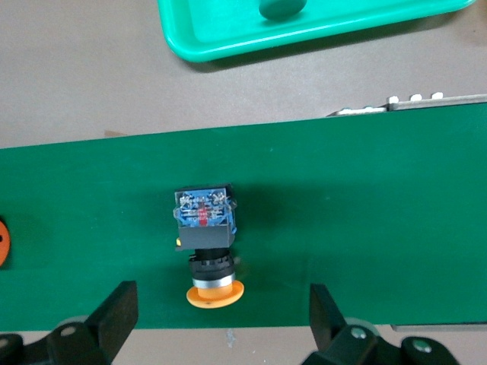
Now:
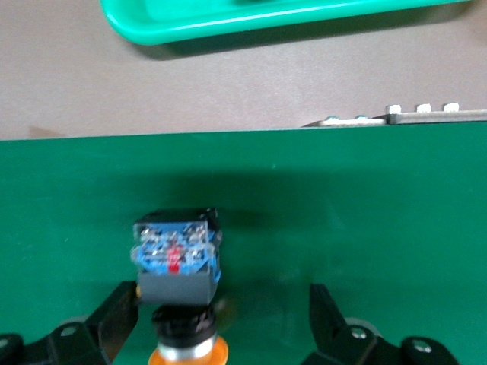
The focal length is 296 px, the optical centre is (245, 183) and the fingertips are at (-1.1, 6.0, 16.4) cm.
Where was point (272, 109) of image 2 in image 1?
[297, 106]
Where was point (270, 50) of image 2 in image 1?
[293, 59]
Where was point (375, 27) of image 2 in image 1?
[377, 36]
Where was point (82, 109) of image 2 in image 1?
[145, 114]
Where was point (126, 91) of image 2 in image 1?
[180, 98]
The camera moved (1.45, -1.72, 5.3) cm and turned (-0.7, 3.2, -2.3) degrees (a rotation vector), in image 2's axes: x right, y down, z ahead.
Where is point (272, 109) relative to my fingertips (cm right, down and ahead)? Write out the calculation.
In image 1: (297, 106)
Lens distortion: small
Without the rotation = (297, 106) rotated by (0.7, -3.2, 2.3) degrees = (283, 105)
Shift in x = 283 - 272 = 11 px
Pixels from centre = 283 - 245 = 38 px
Depth = (focal length * move right - pixels from centre * move ahead) / shift = (296 * 1.45 - 38 * 5.3) / 11 = (429.2 - 201.4) / 11 = 227.8 / 11 = 20.7 cm
Right of the camera = (x - centre x) * depth / focal length = (272 - 245) * 20.7 / 296 = 1.9 cm
Down from the camera = (y - centre y) * depth / focal length = (109 - 183) * 20.7 / 296 = -5.2 cm
Offset = (right, down, depth) - fingertips = (1.9, -5.2, 20.7) - (-1.1, 6.0, 16.4) = (3.0, -11.2, 4.3) cm
Would the fingertips close on that exact spot? no
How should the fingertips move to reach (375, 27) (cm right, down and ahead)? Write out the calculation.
In image 1: (377, 36)
Lens distortion: small
Without the rotation = (377, 36) rotated by (0.7, -3.2, 2.3) degrees = (364, 40)
Shift in y = 40 - 27 = 13 px
Pixels from centre = 40 - 183 = -143 px
Depth = (focal length * move down - pixels from centre * move ahead) / shift = (296 * (-1.72) - (-143) * 5.3) / 13 = (-509.12 - (-757.9)) / 13 = 248.78 / 13 = 19.1 cm
Right of the camera ~ 8.6 cm
Down from the camera ~ -10.2 cm
Offset = (right, down, depth) - fingertips = (8.6, -10.2, 19.1) - (-1.1, 6.0, 16.4) = (9.7, -16.2, 2.7) cm
Would the fingertips close on that exact spot? no
